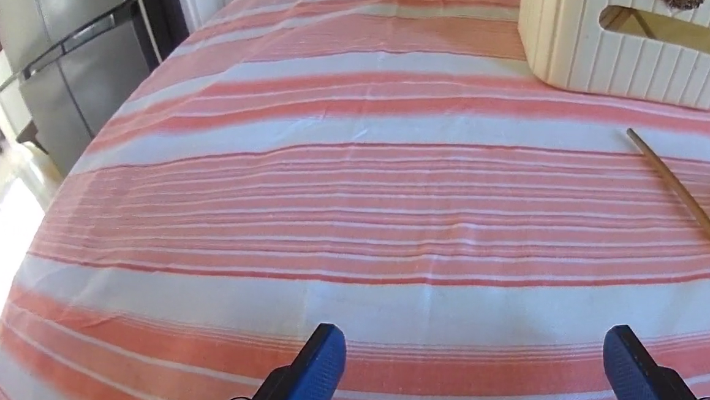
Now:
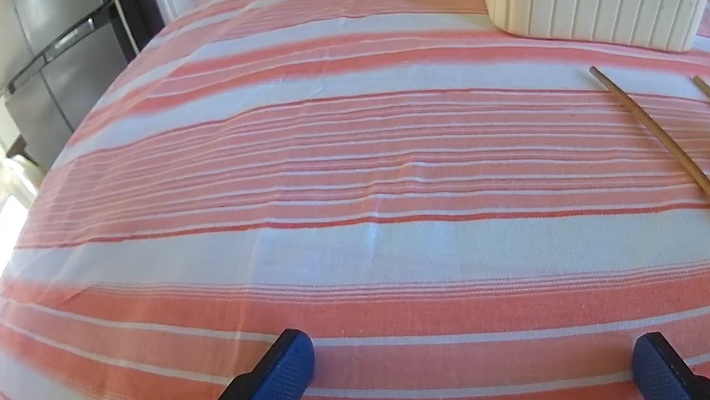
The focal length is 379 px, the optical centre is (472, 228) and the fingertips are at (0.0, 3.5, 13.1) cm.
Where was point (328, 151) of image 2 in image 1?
[378, 203]
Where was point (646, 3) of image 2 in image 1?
[681, 63]
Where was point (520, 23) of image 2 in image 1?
[560, 76]
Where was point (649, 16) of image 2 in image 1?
[683, 75]
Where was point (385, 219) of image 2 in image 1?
[439, 281]
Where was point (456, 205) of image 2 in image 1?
[507, 270]
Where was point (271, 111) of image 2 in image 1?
[314, 150]
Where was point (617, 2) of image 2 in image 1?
[655, 62]
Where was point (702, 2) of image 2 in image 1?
out of view
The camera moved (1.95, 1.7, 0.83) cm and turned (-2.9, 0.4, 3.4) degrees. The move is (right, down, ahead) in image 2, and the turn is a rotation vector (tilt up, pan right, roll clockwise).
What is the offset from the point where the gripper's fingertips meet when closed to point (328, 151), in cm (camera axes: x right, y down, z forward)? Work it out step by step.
In image 1: (378, 203)
Lens distortion: too large to triangulate
Estimated depth ≈ 15.9 cm
Right of the camera ≈ -6.4 cm
Down from the camera ≈ -3.4 cm
Offset = (right, down, depth) − fingertips = (-6.4, -3.4, 15.9) − (0.0, 3.5, 13.1) = (-6.4, -6.9, 2.8) cm
Is that point where the fingertips would close? no
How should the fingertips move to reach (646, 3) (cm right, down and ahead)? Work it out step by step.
In image 1: (681, 63)
Lens distortion: too large to triangulate
Estimated depth ≈ 19.8 cm
Right of the camera ≈ 11.5 cm
Down from the camera ≈ -14.8 cm
Offset = (right, down, depth) − fingertips = (11.5, -14.8, 19.8) − (0.0, 3.5, 13.1) = (11.5, -18.3, 6.7) cm
Is that point where the fingertips would close? no
